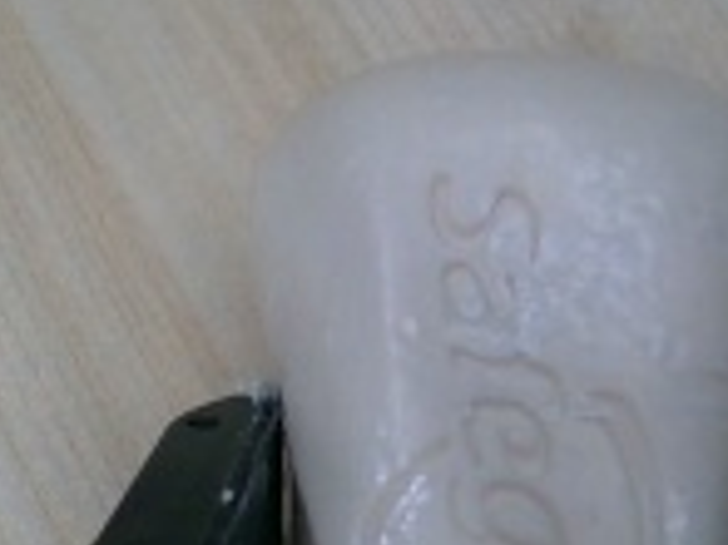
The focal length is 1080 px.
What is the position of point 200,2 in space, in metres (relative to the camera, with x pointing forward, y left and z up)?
(0.132, 0.019, 0.031)

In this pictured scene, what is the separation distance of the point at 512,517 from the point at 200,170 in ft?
0.220

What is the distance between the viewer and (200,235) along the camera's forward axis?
0.123 metres

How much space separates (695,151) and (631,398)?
2.1 cm

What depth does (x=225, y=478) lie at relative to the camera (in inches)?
3.11

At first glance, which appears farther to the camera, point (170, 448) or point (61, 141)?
point (61, 141)

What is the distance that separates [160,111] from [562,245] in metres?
0.064

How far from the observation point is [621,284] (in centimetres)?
7.8

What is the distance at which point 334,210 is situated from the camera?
0.274 ft

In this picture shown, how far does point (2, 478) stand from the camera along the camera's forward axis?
0.114m

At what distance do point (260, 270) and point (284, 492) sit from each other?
0.019 metres

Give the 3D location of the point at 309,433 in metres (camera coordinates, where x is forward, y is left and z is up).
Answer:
(0.080, 0.004, -0.012)

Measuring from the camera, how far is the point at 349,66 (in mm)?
129

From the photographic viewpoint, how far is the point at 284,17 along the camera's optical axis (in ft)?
0.431

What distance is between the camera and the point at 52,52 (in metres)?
0.131

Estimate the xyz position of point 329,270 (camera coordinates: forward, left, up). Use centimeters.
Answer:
(8.2, 0.3, 0.0)

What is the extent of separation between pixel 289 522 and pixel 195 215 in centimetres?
4.7

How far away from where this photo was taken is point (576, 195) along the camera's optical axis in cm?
8.0
